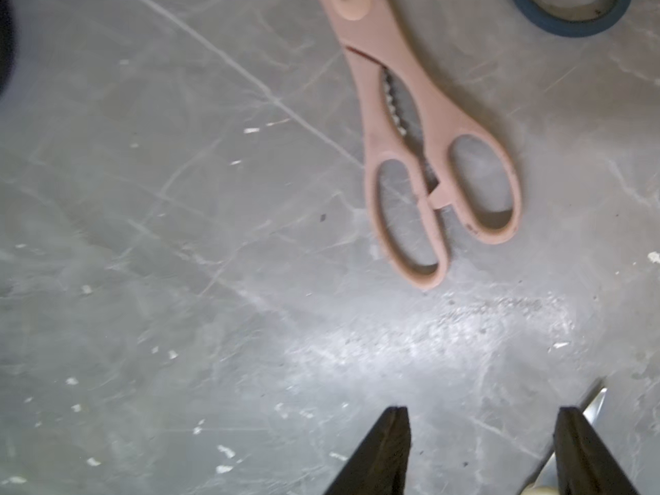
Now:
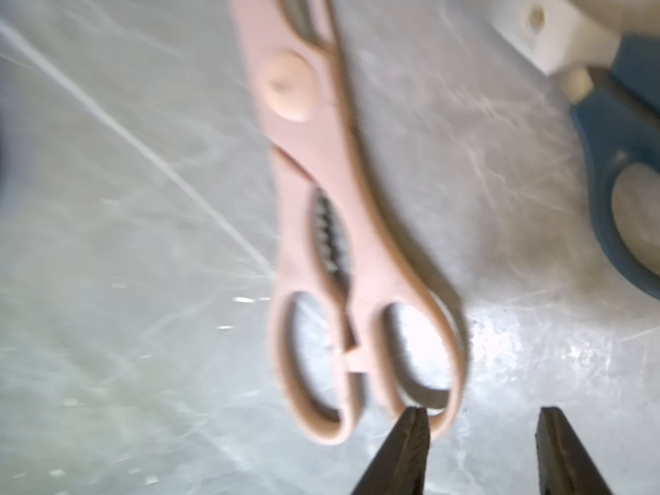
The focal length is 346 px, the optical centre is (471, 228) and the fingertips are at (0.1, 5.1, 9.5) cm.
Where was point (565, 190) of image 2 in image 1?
out of view
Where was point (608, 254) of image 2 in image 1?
[521, 10]
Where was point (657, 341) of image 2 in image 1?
[568, 86]
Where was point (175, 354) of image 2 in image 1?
[190, 203]
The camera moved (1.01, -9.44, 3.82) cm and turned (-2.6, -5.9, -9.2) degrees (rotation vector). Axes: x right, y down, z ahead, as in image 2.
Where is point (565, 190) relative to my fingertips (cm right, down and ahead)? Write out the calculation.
Same point in image 1: out of view, so can't triangulate
Depth by eye ~ 10.4 cm
Right of the camera = (x - centre x) * depth / focal length = (565 - 471) * 10.4 / 346 = 2.8 cm
Down from the camera = (y - centre y) * depth / focal length = (190 - 228) * 10.4 / 346 = -1.1 cm
From the fingertips = (right, down, depth) - fingertips = (2.8, -1.1, 10.4) - (0.1, 5.1, 9.5) = (2.7, -6.2, 0.9) cm
Is that point where the fingertips would close? no
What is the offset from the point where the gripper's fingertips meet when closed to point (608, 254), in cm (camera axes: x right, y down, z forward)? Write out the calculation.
Same point in image 1: (521, 10)
Lens distortion: small, but non-square pixels can throw off triangulation
Depth by eye ~ 10.1 cm
Right of the camera = (x - centre x) * depth / focal length = (608 - 471) * 10.1 / 346 = 4.0 cm
Down from the camera = (y - centre y) * depth / focal length = (254 - 228) * 10.1 / 346 = 0.8 cm
From the fingertips = (right, down, depth) - fingertips = (4.0, 0.8, 10.1) - (0.1, 5.1, 9.5) = (3.9, -4.3, 0.6) cm
Is that point where the fingertips would close? no
